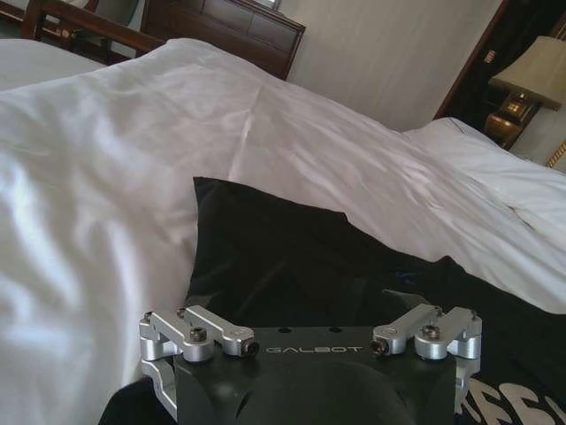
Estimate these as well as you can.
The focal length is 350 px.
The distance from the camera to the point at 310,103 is 1087 mm.
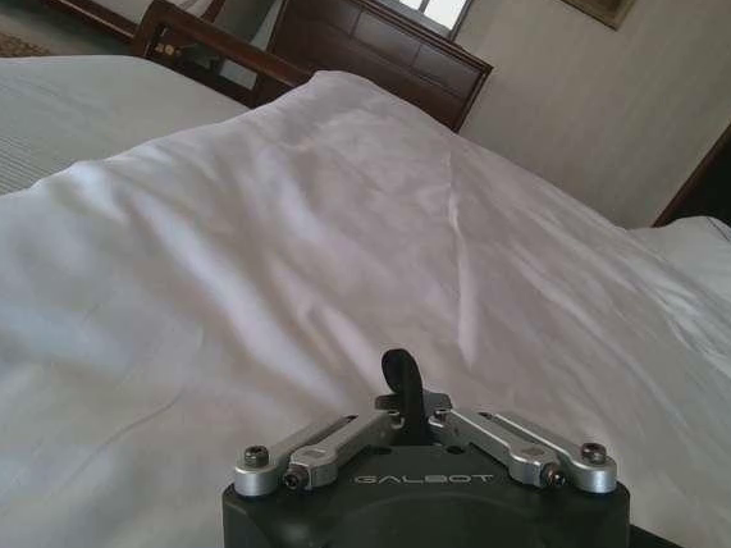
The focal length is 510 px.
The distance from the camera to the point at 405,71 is 2773 mm.
